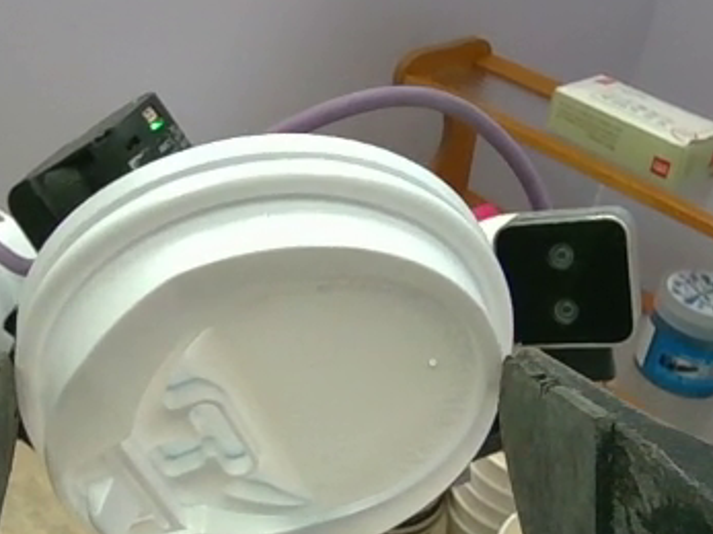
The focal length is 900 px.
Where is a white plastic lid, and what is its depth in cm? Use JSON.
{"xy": [266, 321], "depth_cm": 14.0}
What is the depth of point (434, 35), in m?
0.817
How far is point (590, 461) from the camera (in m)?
0.107
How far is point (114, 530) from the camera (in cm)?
15.3
